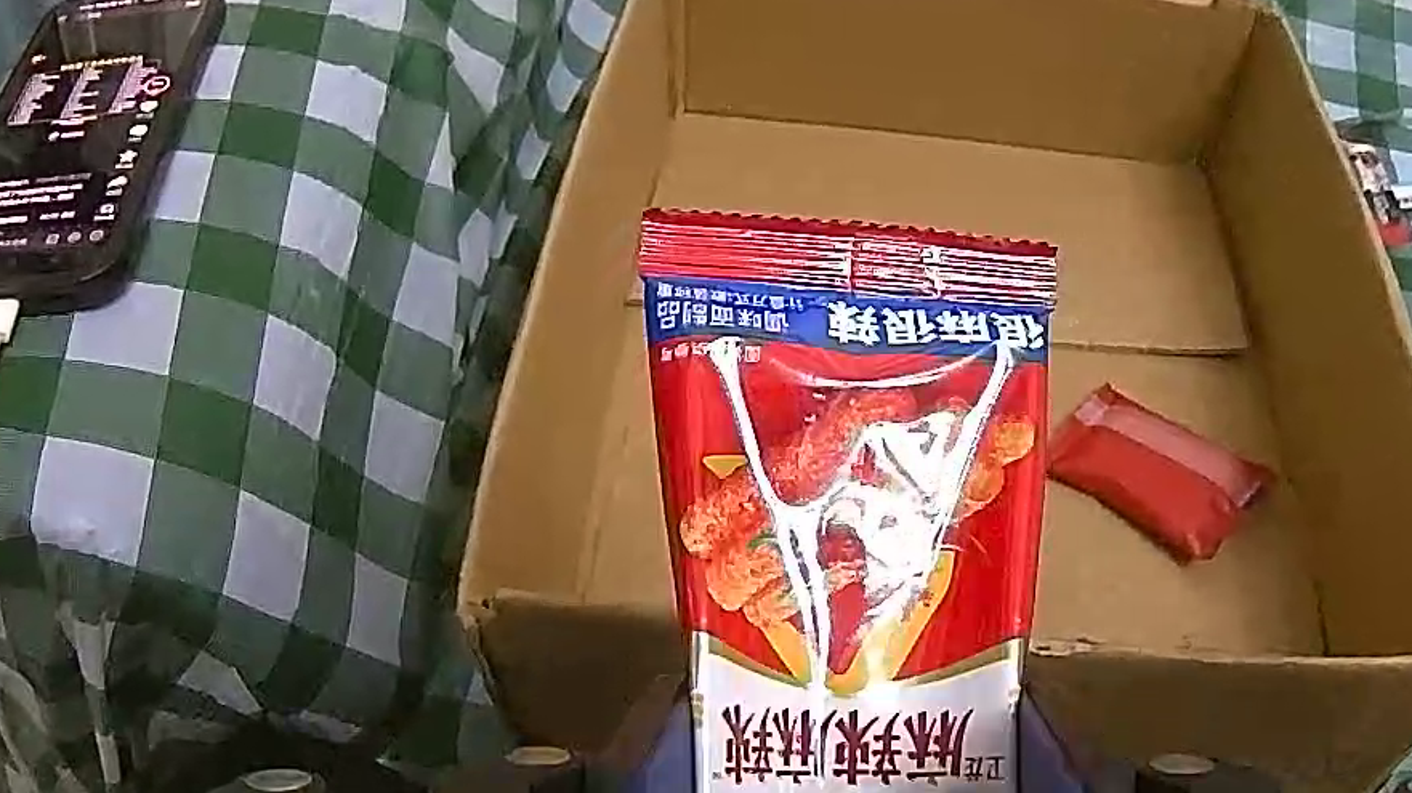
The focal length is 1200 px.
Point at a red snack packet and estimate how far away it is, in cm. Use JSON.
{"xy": [848, 612], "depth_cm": 14.7}
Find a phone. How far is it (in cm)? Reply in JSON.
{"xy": [74, 144], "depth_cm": 31.5}
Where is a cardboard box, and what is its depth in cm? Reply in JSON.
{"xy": [1363, 338], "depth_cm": 39.4}
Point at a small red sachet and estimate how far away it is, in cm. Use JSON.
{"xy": [1156, 465], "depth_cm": 43.4}
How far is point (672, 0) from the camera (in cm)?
50.9
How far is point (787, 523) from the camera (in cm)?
14.8
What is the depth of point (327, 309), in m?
0.359
